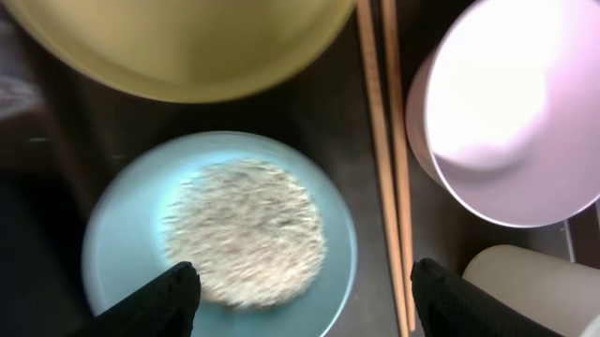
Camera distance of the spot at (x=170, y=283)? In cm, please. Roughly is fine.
8

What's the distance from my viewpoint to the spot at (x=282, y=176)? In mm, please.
178

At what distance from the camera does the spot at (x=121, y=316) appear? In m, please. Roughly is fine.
0.06

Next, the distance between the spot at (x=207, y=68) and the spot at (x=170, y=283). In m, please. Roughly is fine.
0.13

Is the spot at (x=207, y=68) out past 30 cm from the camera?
no

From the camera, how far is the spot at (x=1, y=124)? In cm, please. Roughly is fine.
16

